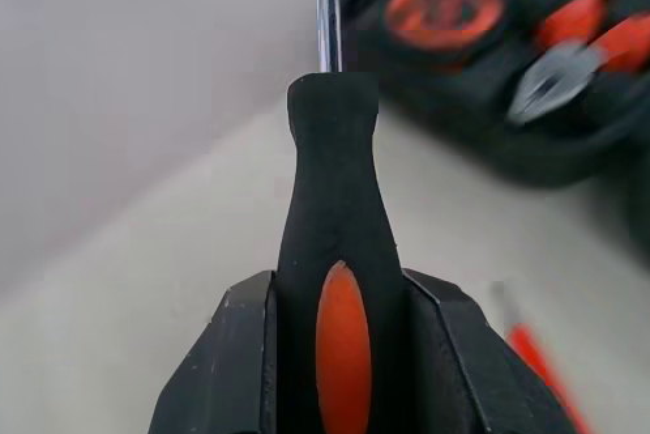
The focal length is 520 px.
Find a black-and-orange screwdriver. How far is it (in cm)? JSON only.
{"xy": [337, 340], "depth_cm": 7.7}
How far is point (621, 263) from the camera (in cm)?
17.2
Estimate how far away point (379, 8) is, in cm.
22.1
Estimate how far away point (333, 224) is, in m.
0.084
